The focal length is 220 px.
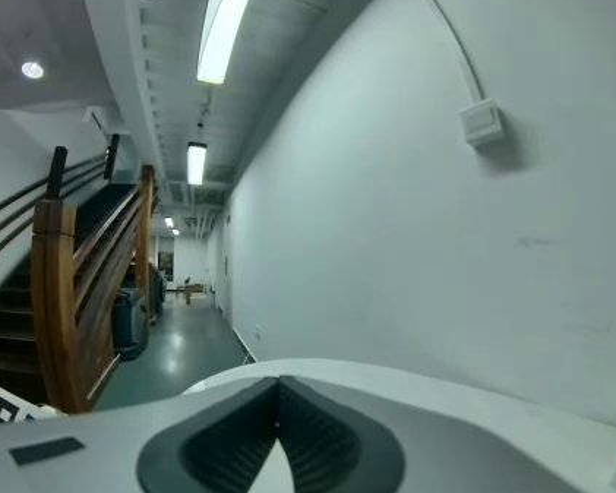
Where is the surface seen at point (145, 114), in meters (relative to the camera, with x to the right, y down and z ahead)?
(-1.477, -1.290, 1.605)

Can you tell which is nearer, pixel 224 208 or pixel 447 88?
pixel 447 88

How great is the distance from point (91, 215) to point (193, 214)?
1825mm

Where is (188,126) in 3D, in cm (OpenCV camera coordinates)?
(-134.5, -142.9, 219.1)

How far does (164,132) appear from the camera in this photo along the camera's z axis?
221.1cm

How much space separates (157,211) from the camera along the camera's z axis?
372.8 cm

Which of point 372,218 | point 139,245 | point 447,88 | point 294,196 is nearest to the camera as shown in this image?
point 447,88

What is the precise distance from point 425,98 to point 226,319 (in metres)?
3.992

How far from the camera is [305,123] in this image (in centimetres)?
123.9

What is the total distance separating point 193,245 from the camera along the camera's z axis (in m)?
4.210

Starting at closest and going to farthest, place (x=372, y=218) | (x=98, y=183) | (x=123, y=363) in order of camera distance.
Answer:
(x=372, y=218) → (x=123, y=363) → (x=98, y=183)

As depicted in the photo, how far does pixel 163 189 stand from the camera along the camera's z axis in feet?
11.421

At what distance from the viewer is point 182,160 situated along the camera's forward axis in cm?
294.7

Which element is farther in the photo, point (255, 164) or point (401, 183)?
point (255, 164)

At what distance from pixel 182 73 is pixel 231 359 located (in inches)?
111.19

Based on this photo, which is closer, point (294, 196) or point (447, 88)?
point (447, 88)

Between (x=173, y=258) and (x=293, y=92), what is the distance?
3890mm

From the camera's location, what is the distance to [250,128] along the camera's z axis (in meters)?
2.378

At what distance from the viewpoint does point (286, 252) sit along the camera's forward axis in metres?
1.385

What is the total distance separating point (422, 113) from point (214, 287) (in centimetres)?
435.5

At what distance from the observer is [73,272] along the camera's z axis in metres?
0.814

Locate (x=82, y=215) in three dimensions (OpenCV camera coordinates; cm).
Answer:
(-353.0, -58.6, 246.3)

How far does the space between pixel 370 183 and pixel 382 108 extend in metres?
0.267
